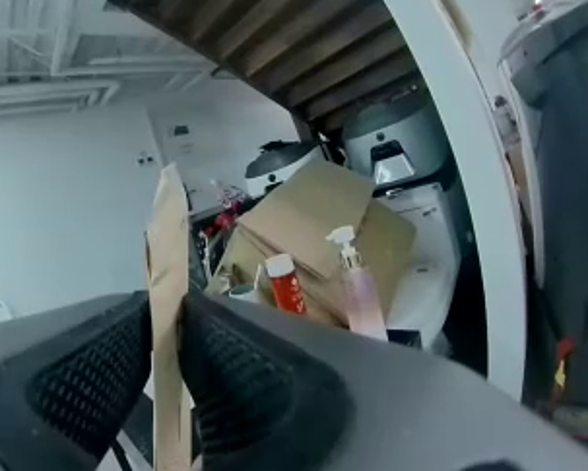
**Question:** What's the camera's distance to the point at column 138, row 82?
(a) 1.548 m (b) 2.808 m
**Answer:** (b) 2.808 m

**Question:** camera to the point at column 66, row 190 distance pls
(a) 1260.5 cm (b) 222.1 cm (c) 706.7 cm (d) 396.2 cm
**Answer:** (b) 222.1 cm

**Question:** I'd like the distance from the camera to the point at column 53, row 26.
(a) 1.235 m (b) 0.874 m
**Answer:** (a) 1.235 m

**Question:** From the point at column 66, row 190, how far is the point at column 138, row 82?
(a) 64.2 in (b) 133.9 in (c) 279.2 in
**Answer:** (a) 64.2 in

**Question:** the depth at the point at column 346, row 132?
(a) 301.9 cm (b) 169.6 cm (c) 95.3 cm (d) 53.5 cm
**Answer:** (b) 169.6 cm

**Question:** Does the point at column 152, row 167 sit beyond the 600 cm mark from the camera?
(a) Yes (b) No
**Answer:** (b) No

